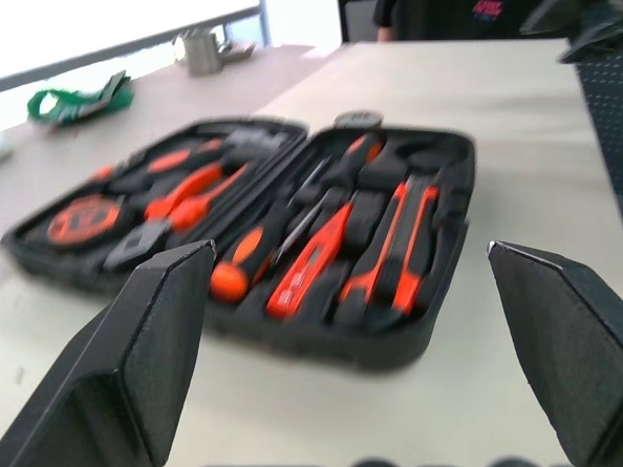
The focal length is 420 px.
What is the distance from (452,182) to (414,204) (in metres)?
0.035

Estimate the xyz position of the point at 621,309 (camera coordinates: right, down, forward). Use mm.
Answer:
(51, 12, 67)

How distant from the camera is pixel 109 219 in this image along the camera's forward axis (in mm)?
284

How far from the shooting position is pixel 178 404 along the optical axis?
0.078 m

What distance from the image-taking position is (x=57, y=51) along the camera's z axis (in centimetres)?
79.9

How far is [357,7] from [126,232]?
1.038 meters

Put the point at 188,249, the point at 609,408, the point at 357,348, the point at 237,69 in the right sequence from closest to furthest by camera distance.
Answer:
the point at 609,408, the point at 188,249, the point at 357,348, the point at 237,69

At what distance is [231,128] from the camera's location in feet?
1.329

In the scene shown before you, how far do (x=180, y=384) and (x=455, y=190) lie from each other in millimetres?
234

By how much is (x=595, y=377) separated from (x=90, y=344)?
0.080 meters

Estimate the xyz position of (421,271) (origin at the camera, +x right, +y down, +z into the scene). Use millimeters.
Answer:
(58, 20, 219)

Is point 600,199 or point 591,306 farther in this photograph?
point 600,199

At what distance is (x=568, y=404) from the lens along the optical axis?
2.80 inches

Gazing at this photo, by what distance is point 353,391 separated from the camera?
18.3cm

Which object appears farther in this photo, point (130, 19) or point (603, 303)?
point (130, 19)

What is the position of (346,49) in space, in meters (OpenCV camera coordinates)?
(0.065, -0.343, 0.770)

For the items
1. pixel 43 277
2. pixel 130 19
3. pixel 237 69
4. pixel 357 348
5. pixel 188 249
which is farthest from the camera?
pixel 130 19

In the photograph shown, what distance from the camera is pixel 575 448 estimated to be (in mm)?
69

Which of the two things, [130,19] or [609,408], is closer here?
[609,408]

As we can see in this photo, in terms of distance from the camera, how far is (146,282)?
7.5cm

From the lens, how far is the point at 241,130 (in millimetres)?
404

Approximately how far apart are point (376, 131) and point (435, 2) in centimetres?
74.8
